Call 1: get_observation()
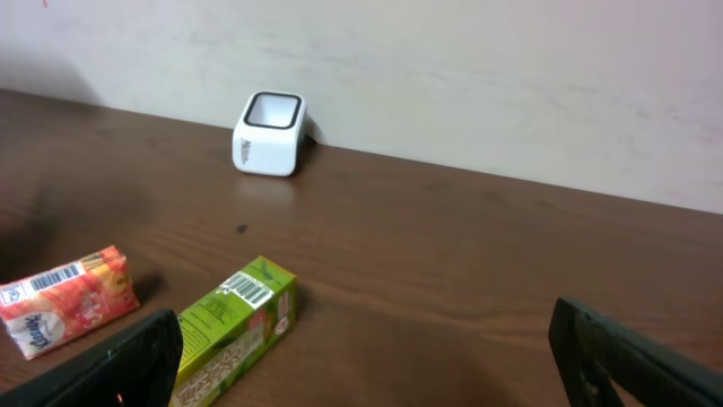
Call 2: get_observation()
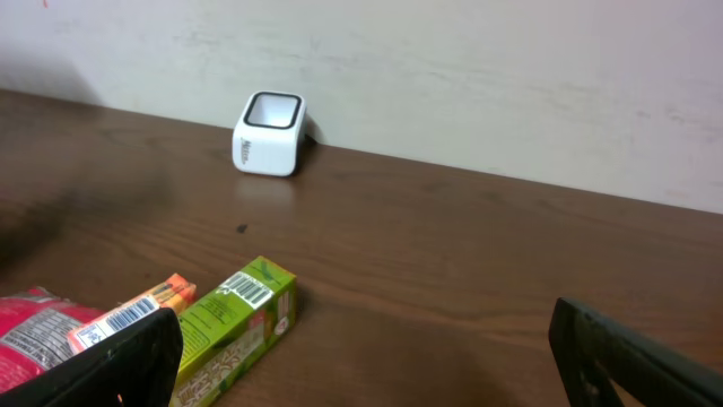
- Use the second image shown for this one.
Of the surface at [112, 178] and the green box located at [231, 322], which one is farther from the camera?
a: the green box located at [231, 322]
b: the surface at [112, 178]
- b
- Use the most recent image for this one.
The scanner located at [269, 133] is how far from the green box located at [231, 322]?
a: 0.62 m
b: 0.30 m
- b
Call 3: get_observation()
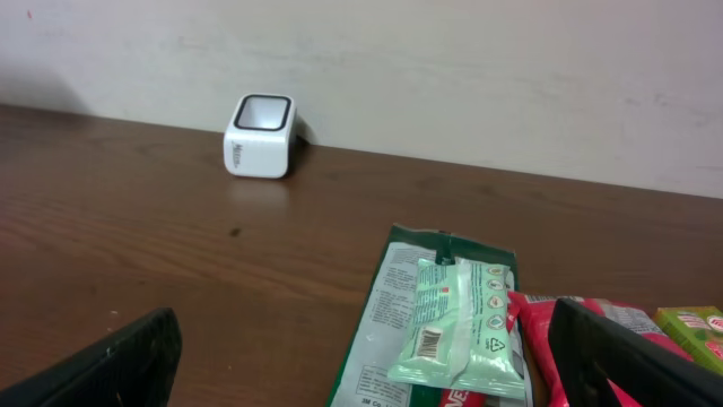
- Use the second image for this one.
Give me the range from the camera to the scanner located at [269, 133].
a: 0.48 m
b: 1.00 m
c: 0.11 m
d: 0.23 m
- a
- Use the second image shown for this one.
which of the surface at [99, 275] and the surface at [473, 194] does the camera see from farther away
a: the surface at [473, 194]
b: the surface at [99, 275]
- a
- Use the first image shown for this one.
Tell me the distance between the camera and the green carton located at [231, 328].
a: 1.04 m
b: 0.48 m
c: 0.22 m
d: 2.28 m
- c
